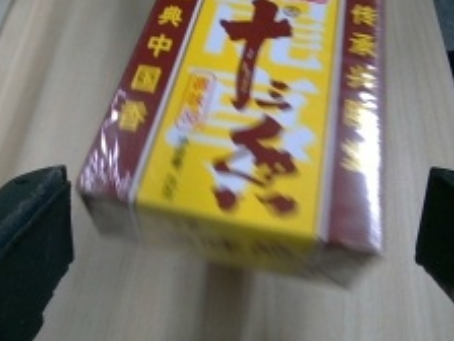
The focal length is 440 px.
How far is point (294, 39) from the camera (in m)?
0.116
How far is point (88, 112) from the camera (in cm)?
19.1
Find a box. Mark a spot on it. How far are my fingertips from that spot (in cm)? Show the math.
Where the fingertips would meet: pixel (244, 191), depth ≈ 11.4 cm
Box: pixel (232, 169), depth ≈ 9.9 cm
Forward = object depth − fingertip depth = 9.9 − 11.4 = -1.5 cm
Right of the fingertips ≈ -0.4 cm
Down from the fingertips ≈ -0.6 cm
Distance = √(forward² + right² + down²) = √((-1.5)² + (-0.4)² + (-0.6)²) = 1.7 cm
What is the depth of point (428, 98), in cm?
20.2
